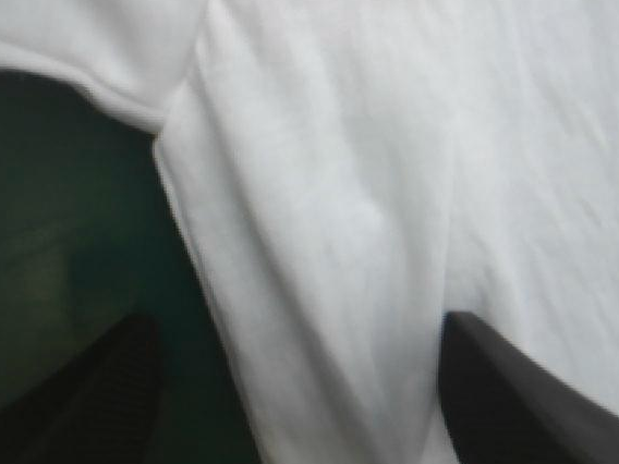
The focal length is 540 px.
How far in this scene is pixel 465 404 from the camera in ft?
0.347

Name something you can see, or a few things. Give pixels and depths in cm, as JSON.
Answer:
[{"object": "T-shirt", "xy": [389, 194], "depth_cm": 11.2}]

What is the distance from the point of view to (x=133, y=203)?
109 mm

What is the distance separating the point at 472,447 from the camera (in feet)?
0.340

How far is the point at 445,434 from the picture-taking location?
0.126 m

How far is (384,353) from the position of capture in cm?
11.9

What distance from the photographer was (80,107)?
104mm

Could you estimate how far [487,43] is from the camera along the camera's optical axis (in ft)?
0.347

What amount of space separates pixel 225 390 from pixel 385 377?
0.116 ft

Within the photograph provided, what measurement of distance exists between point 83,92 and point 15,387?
6.6 centimetres

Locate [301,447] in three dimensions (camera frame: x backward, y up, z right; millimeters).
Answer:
(-123, -48, -2)

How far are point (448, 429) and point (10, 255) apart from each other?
9.7 cm

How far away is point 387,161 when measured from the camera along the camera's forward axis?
0.364 feet

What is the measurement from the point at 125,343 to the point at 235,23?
64 millimetres

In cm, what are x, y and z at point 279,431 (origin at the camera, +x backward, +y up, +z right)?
(-12.2, -4.4, -0.7)
